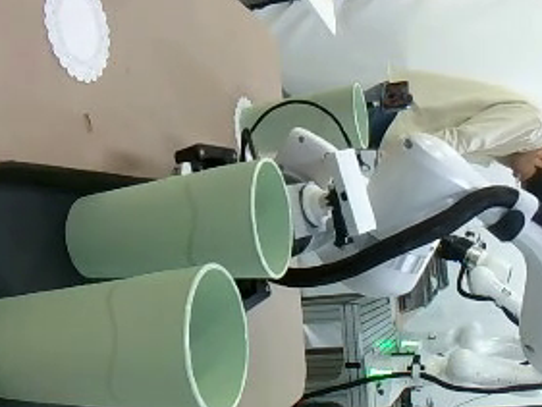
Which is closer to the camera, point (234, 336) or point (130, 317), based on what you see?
point (130, 317)

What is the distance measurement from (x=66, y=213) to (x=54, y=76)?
111mm

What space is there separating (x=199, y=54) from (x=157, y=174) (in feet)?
0.699

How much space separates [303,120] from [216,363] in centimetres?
55.7

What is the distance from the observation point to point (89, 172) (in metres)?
0.552

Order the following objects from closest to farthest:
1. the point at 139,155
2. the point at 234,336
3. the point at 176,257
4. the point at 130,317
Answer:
the point at 130,317 → the point at 234,336 → the point at 176,257 → the point at 139,155

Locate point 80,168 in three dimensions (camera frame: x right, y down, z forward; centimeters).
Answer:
(-14.8, -2.9, 53.2)

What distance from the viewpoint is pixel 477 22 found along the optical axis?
321.9 centimetres

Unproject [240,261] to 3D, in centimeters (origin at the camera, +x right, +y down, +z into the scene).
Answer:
(-2.1, 3.9, 47.9)

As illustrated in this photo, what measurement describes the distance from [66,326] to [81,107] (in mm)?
263

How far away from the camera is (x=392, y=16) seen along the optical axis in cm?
331.9

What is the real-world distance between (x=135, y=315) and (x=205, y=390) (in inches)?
2.53

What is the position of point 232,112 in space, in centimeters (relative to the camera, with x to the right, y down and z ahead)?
(-5.3, -12.6, 96.5)

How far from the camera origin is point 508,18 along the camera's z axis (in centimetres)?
318.2

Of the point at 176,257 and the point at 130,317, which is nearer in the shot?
the point at 130,317

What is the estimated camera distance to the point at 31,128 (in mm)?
505

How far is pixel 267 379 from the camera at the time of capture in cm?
100.0

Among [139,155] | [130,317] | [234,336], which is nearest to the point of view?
[130,317]

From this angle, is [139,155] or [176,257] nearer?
[176,257]

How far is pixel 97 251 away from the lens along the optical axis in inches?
20.47

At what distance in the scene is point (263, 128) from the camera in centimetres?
93.5

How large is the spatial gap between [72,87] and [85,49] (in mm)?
46

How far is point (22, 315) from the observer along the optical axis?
1.276 feet
